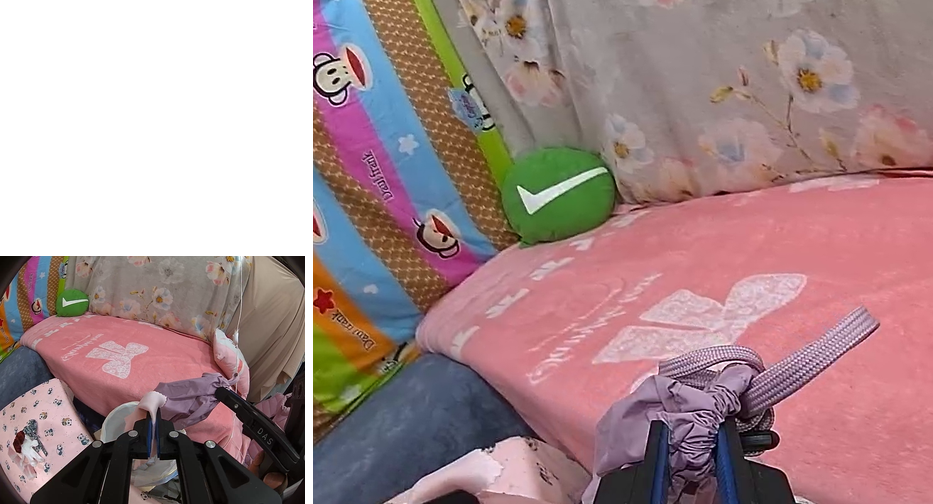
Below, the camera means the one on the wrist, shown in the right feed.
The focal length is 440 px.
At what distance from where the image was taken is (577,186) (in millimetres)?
1286

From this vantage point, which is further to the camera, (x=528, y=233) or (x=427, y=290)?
(x=528, y=233)

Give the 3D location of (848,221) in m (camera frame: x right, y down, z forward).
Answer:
(0.349, -0.058, 0.627)

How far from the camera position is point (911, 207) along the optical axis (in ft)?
1.909

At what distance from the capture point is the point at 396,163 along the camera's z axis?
3.568 ft

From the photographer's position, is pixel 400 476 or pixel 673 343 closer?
pixel 673 343

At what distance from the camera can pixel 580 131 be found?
130.8 centimetres

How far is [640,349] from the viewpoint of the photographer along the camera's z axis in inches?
21.83

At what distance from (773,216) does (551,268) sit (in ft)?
1.754

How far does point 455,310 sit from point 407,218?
29.6cm

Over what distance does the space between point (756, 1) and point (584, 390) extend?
0.742 m

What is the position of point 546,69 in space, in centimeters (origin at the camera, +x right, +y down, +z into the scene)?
(-23.0, -52.5, 117.4)

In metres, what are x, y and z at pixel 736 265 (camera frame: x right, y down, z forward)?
(0.174, 0.018, 0.664)

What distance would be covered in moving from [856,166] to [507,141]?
3.342 feet

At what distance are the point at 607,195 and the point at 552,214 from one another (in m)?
0.169

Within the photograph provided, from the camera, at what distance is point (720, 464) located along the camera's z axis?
3.71 inches

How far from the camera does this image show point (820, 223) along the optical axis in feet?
2.181

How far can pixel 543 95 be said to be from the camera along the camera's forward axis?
1.238 m

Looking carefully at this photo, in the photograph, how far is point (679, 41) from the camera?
2.891 ft

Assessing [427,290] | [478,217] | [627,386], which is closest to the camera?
[627,386]

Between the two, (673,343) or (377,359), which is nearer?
(673,343)

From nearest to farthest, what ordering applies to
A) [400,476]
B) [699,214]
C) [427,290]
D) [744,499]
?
[744,499]
[400,476]
[699,214]
[427,290]

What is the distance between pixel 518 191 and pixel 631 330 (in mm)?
825
